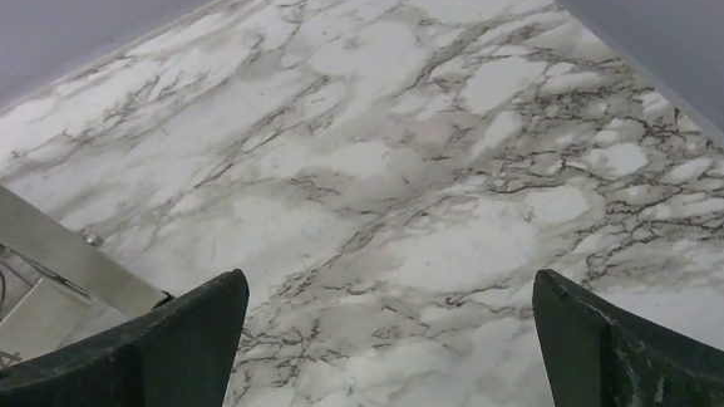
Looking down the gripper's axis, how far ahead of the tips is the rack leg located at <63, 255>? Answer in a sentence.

The gripper's remaining advance to be level with the rack leg located at <63, 255> is 0.055 metres.

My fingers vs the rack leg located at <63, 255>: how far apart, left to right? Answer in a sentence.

The left-right offset of the rack leg located at <63, 255> with respect to the end effector is 0.156 metres left.

